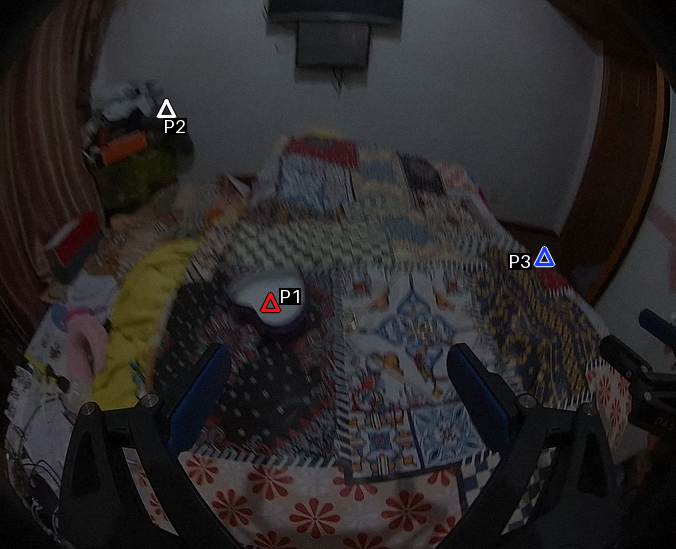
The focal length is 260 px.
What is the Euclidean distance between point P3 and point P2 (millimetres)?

about 2955 mm

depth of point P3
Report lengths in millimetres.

about 1575 mm

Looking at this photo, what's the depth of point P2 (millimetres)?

about 1169 mm

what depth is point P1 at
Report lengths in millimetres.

about 296 mm

